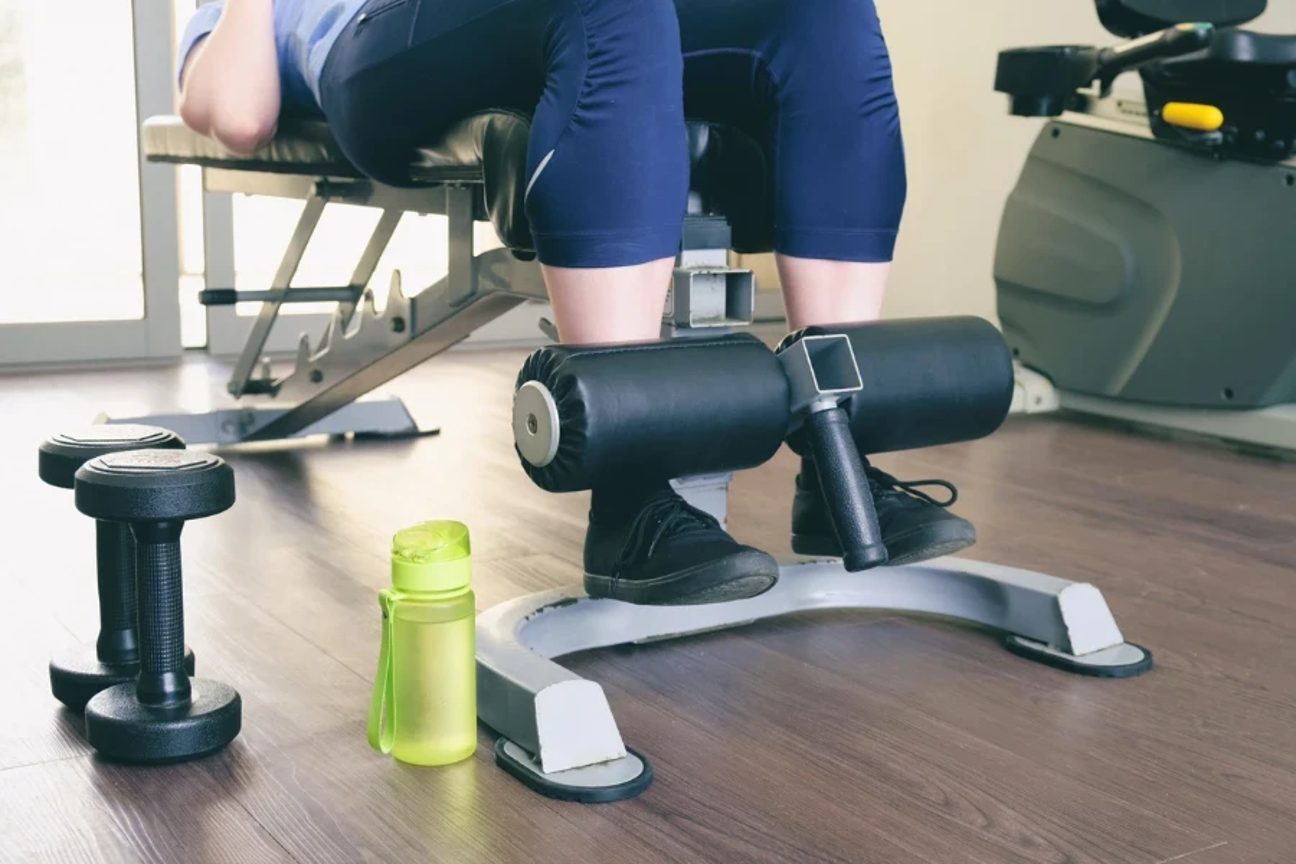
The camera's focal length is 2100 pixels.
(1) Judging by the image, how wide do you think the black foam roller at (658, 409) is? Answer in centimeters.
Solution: 10
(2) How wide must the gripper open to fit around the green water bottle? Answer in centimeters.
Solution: 7
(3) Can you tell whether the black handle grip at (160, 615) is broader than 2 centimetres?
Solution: yep
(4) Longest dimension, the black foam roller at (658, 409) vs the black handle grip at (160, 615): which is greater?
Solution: black foam roller
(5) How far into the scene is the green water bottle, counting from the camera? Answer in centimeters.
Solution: 152
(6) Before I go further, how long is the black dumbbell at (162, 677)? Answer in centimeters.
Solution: 22
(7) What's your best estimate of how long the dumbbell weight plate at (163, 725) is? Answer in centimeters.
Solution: 12
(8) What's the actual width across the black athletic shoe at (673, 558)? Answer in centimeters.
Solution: 8
